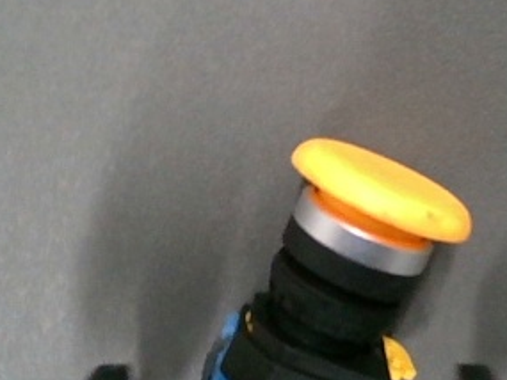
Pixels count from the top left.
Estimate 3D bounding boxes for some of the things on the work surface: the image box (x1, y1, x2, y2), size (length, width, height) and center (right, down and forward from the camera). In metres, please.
- yellow push button switch: [292, 139, 471, 247], [0.035, 0.014, 0.033], [0.025, -0.001, 0.141] m

